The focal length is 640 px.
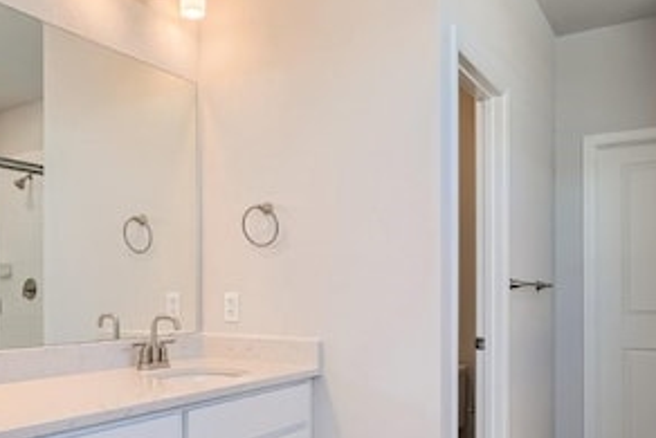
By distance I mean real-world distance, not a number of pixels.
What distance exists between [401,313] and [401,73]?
81cm

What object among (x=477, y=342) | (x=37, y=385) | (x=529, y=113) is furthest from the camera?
(x=529, y=113)

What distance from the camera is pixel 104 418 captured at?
4.56ft

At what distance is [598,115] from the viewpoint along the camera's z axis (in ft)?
13.7

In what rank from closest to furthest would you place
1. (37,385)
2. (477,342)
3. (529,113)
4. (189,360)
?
(37,385) → (189,360) → (477,342) → (529,113)

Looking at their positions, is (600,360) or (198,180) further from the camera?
(600,360)

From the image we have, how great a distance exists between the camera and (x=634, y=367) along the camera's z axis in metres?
3.97

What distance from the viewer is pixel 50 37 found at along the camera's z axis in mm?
2070

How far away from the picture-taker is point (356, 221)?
2.32m

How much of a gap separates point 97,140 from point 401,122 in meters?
1.08

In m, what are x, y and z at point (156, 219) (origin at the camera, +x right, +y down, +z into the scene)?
(-0.69, 0.00, 2.47)

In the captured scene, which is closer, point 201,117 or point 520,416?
point 201,117

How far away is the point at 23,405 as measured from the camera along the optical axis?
143 centimetres

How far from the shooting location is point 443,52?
2296 millimetres

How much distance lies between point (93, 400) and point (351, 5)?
1649 mm

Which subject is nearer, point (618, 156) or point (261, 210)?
point (261, 210)

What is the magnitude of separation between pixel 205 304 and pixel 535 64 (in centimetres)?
229

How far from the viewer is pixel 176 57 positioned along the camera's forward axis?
261 centimetres

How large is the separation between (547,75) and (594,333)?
1.53 m

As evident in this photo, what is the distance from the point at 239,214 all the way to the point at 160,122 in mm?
484

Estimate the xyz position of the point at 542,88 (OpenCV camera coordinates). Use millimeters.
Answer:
(1150, -698, 3910)

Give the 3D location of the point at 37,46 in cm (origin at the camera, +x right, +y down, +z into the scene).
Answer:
(-95, -56, 202)

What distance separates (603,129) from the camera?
4.14 metres
